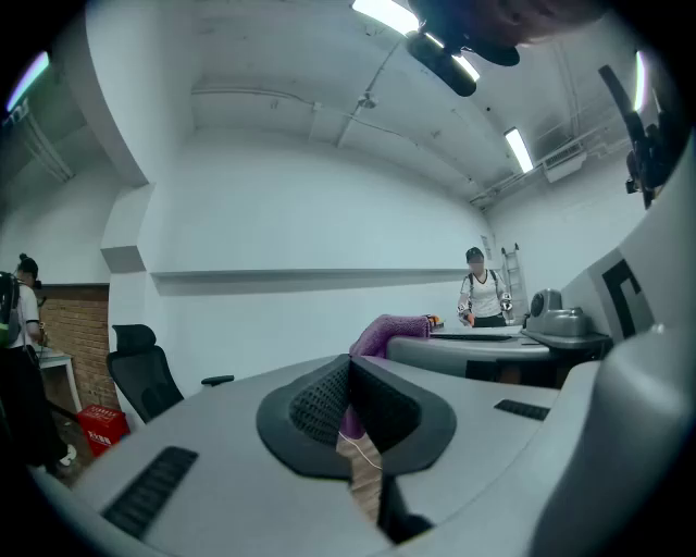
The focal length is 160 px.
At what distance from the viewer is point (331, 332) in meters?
1.402

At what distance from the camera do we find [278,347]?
3.933 ft

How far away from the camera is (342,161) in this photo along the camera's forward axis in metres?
1.686

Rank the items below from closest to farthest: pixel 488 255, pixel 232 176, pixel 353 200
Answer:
pixel 232 176 → pixel 353 200 → pixel 488 255

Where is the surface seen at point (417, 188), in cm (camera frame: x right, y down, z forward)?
(102.3, -133.8, 216.7)

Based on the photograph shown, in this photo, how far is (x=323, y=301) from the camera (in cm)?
143.2

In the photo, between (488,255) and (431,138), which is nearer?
(431,138)

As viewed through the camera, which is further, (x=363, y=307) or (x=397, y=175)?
(x=397, y=175)

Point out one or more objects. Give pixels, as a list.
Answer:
- person (480, 291)
- chair (147, 375)

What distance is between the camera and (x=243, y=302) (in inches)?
45.61

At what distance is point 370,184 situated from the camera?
177.8 centimetres

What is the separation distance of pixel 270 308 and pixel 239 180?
116.4 centimetres

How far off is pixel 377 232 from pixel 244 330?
5.010 feet

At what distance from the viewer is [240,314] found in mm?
1132

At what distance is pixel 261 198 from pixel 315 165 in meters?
0.714

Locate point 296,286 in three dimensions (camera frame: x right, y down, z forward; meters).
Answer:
(-0.447, 0.073, 1.364)

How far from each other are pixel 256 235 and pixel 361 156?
169.0 centimetres

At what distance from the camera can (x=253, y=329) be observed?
115.1cm
